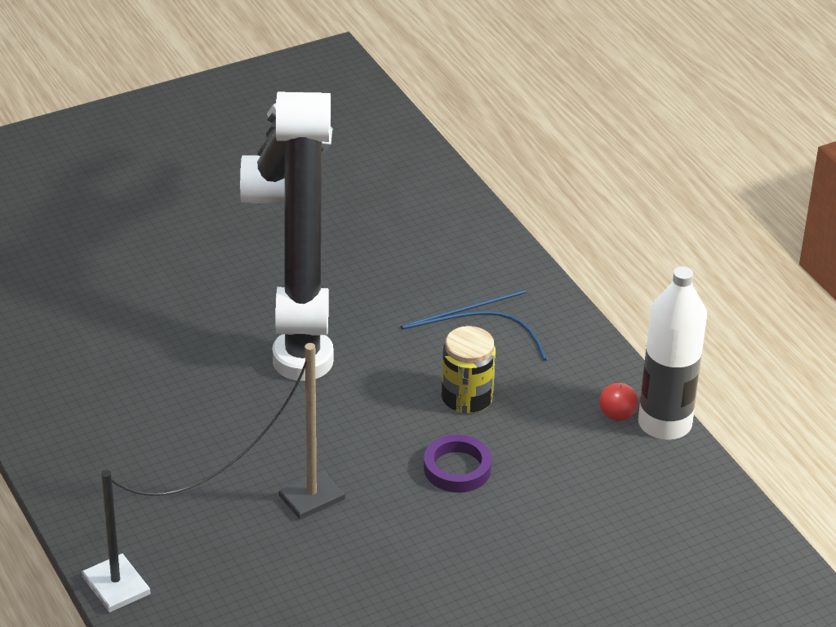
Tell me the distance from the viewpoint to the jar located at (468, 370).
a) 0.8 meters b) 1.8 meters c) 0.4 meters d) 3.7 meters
d
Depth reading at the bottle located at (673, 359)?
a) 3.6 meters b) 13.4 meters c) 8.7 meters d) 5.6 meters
a
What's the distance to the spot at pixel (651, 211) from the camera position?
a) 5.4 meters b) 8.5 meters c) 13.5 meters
a
